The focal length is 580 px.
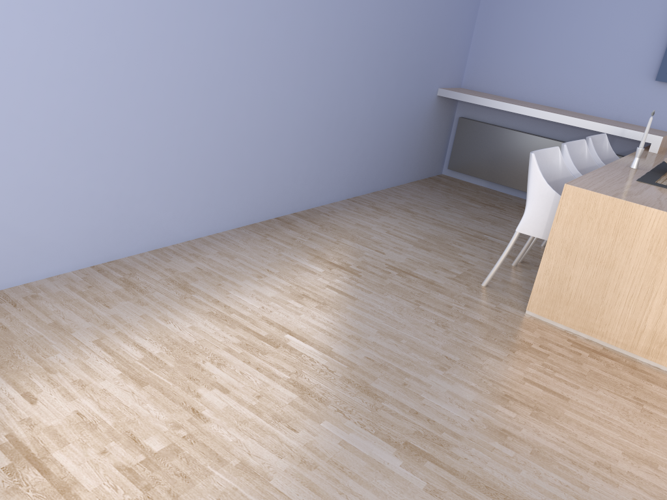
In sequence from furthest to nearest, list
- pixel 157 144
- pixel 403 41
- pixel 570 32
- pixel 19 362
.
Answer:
pixel 570 32 > pixel 403 41 > pixel 157 144 > pixel 19 362

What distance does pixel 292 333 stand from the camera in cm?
253

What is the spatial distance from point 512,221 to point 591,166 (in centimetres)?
90

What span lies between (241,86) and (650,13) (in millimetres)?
3274

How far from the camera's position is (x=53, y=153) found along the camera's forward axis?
249 centimetres

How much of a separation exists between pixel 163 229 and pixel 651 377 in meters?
2.52

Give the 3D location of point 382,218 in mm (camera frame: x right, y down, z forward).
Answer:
(351, -229, 4182)

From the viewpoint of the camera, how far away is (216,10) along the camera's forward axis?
2.91 meters

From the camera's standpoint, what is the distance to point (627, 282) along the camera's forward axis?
272 cm

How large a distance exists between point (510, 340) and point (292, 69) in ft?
6.64

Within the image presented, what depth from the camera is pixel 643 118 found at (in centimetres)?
458

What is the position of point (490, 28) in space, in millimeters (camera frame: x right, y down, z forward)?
(1397, -1971, 5149)

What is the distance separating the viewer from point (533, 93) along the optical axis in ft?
16.6

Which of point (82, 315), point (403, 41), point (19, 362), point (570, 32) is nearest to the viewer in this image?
point (19, 362)

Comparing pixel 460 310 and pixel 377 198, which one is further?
pixel 377 198

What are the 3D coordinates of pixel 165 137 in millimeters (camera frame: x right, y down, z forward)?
(-852, -571, 2933)

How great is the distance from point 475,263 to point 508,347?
99 centimetres

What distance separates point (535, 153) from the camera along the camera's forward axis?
322cm

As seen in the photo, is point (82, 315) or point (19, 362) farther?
point (82, 315)

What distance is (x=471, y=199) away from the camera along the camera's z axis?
502 centimetres

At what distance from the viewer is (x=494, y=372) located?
248 cm

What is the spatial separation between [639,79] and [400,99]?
188 cm

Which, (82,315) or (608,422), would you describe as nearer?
(608,422)
